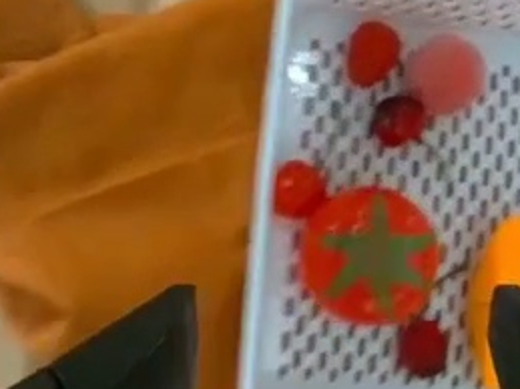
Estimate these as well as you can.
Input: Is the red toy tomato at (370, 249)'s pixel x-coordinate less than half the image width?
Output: no
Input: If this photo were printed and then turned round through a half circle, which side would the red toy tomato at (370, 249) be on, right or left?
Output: left
